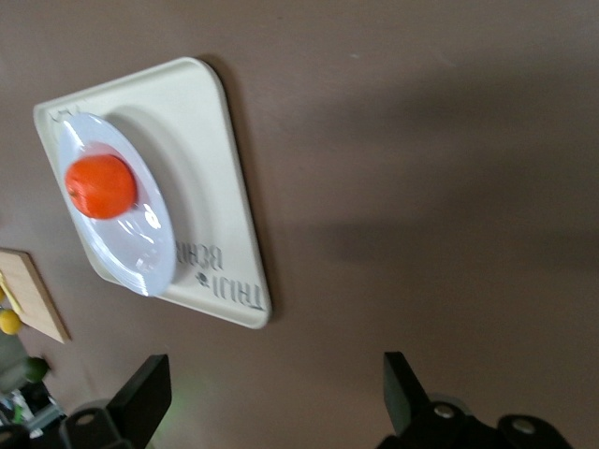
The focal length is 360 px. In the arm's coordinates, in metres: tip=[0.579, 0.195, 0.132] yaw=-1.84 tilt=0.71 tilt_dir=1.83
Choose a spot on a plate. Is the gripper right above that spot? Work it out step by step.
Plate: at (134, 243)
Where the gripper would land: (394, 243)
Gap right in the image ≈ -0.356 m
Gap up in the image ≈ -0.107 m
Image right, in the arm's axes = (cos(yaw), sin(yaw)) = (cos(-1.84), sin(-1.84)) = (-0.266, -0.964)
Image up, in the arm's axes = (-sin(yaw), cos(yaw)) = (0.964, -0.266)
Move = gap right · image right + gap up · image up = -0.356 · (-0.266, -0.964) + (-0.107) · (0.964, -0.266) = (-0.008, 0.372) m
Target = tip + move = (0.579, 0.195) + (-0.008, 0.372) = (0.571, 0.567) m
Length of the move = √((-0.008)² + 0.372²) = 0.372 m
Lined up (within 0.02 m)? 0.372 ≥ 0.02, so no
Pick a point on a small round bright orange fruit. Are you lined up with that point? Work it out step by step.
Small round bright orange fruit: at (98, 181)
Where the gripper would land: (394, 243)
Gap right in the image ≈ -0.306 m
Gap up in the image ≈ 0.004 m
Image right, in the arm's axes = (cos(yaw), sin(yaw)) = (cos(-1.84), sin(-1.84)) = (-0.266, -0.964)
Image up, in the arm's axes = (-sin(yaw), cos(yaw)) = (0.964, -0.266)
Move = gap right · image right + gap up · image up = -0.306 · (-0.266, -0.964) + 0.004 · (0.964, -0.266) = (0.085, 0.294) m
Target = tip + move = (0.579, 0.195) + (0.085, 0.294) = (0.664, 0.489) m
Length of the move = √(0.085² + 0.294²) = 0.306 m
Lined up (within 0.02 m)? 0.306 ≥ 0.02, so no
